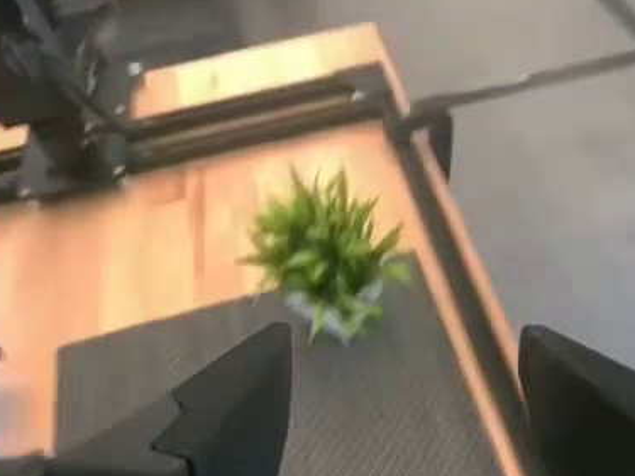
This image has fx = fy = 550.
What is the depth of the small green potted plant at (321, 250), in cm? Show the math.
Physical span ≈ 11.8 cm
Endpoints: (266, 204), (380, 300)
Span in the image = √((380 - 266)² + (300 - 204)²) = 149 px
Distance = focal length × physical span / span in the image = 550 × 11.8 / 149 = 43.6 cm
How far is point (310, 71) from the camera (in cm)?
73.8
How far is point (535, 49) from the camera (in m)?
2.031
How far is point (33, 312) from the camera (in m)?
0.567
